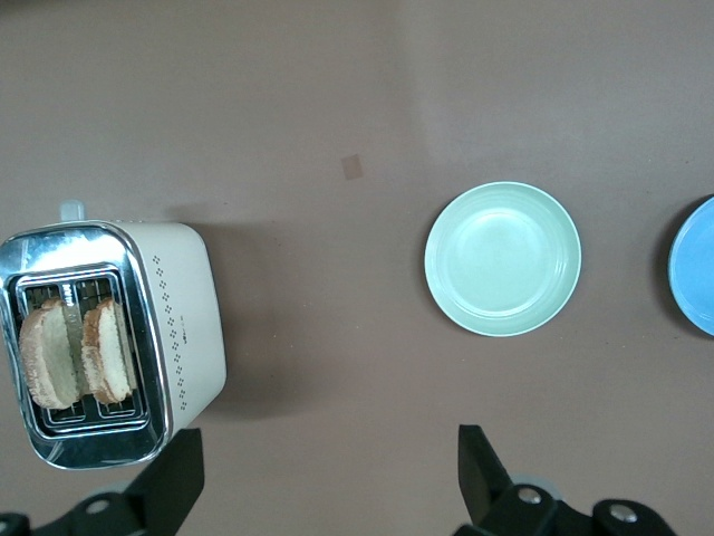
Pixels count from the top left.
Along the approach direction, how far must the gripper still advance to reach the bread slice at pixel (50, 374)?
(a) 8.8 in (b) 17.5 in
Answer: (a)
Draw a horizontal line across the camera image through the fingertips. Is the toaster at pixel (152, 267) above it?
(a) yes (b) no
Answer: (a)
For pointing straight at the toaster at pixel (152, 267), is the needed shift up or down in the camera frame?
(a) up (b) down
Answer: (a)
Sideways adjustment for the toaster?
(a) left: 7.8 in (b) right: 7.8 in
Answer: (a)
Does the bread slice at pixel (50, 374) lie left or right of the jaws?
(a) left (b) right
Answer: (a)
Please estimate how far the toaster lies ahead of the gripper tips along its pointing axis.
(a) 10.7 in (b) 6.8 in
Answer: (a)
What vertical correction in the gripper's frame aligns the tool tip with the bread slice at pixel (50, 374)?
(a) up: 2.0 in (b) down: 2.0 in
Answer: (b)
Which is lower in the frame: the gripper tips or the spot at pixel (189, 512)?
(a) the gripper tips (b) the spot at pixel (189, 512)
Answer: (b)
